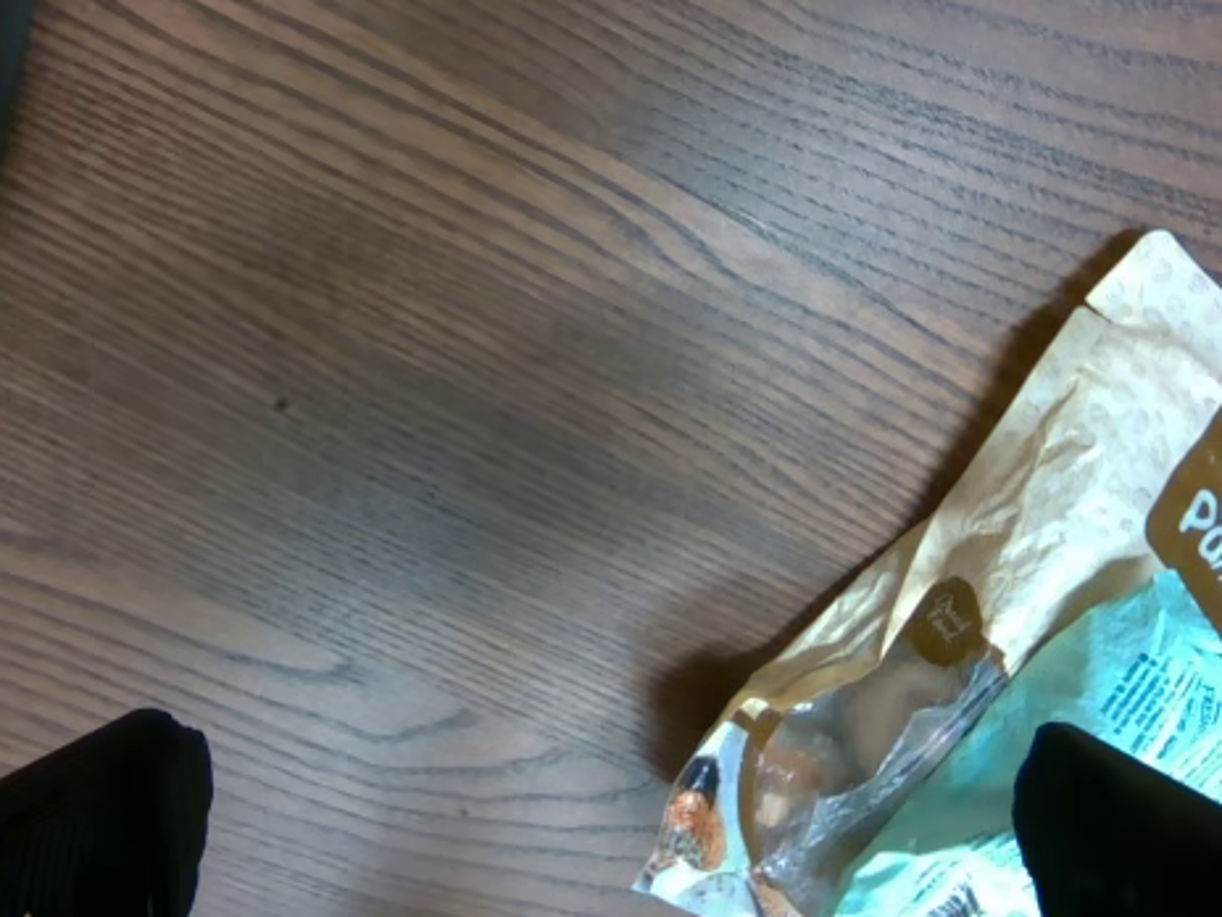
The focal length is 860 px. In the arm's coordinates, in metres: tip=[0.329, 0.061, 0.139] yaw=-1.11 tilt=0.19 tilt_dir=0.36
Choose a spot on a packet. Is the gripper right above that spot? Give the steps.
Packet: pixel (1165, 459)
Spot straight below the gripper: (588, 441)
Error right in the picture ≈ 0.148 m
Error up in the picture ≈ 0.002 m
Picture right, in the arm's axes = (cos(yaw), sin(yaw)) = (cos(-1.11), sin(-1.11)) = (0.445, -0.896)
Picture up, in the arm's axes = (-sin(yaw), cos(yaw)) = (0.896, 0.445)
Move = error right × picture right + error up × picture up = 0.148 × (0.445, -0.896) + 0.002 × (0.896, 0.445) = (0.068, -0.132) m
New position = tip + move = (0.329, 0.061) + (0.068, -0.132) = (0.397, -0.071) m
Distance to move = √(0.068² + (-0.132)²) = 0.148 m
Lined up (within 0.02 m)? 0.148 ≥ 0.02, so no
